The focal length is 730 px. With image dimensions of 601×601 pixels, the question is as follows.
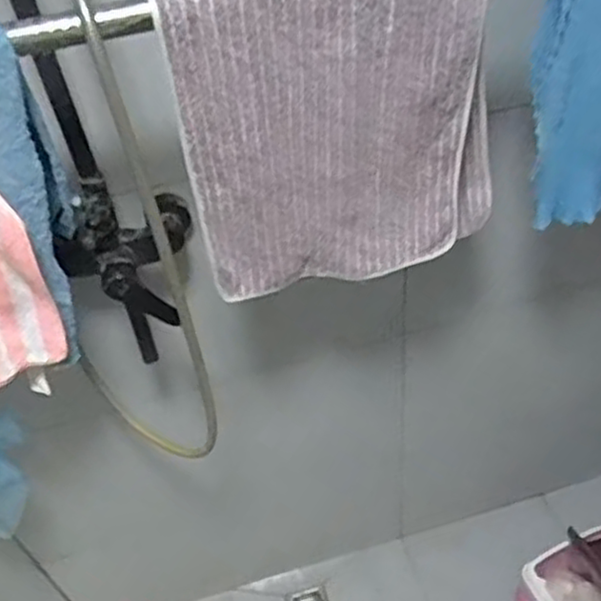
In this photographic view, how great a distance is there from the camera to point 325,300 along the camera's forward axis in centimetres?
132.6

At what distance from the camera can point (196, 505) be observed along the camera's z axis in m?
1.528

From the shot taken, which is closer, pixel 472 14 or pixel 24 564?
pixel 472 14

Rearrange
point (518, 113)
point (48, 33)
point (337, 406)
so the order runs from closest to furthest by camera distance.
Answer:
point (48, 33), point (518, 113), point (337, 406)

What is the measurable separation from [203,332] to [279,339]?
0.145m

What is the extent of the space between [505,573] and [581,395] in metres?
0.515

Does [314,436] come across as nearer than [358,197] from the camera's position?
No

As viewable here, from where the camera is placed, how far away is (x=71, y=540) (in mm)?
1457

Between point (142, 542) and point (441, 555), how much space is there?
72.8cm

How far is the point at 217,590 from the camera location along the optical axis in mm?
1645

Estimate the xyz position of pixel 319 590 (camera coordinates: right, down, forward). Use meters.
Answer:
(0.044, 0.690, 1.653)

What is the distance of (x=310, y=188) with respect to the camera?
2.722 ft

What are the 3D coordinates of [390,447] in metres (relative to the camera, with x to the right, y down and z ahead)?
(0.205, 0.335, 1.621)

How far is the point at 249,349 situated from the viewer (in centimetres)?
138.0

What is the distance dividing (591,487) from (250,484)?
808 mm

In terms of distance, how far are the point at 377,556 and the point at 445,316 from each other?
68.5 cm

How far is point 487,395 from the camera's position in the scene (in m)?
1.544

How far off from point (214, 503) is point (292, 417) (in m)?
0.259

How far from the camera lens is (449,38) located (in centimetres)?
74.6

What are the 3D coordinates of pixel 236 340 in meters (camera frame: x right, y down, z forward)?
(-0.117, 0.077, 1.361)

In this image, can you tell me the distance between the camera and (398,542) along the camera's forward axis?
1732mm

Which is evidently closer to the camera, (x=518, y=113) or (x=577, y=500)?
(x=518, y=113)

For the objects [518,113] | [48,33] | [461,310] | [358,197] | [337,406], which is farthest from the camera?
[337,406]
